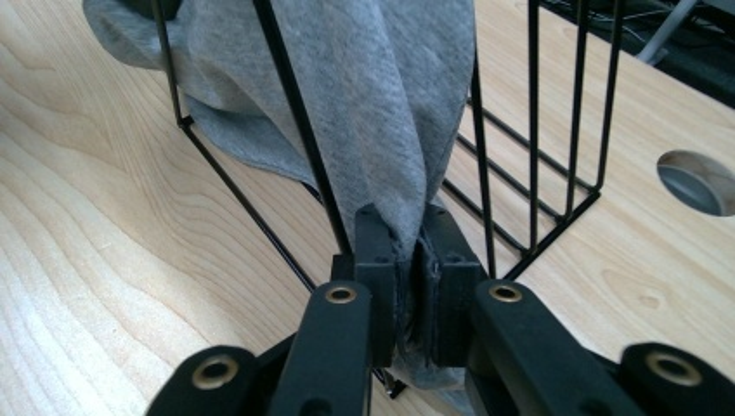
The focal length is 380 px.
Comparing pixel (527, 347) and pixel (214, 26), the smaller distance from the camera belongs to pixel (527, 347).
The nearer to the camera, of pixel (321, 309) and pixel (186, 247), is pixel (321, 309).
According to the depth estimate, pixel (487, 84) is 26.2 centimeters from the camera.
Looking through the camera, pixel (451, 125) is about 9.6 centimeters away.
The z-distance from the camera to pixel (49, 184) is 19.8 centimeters.
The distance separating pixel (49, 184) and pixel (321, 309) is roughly 21.0 centimeters.
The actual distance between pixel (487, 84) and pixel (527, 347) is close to 24.1 centimeters.
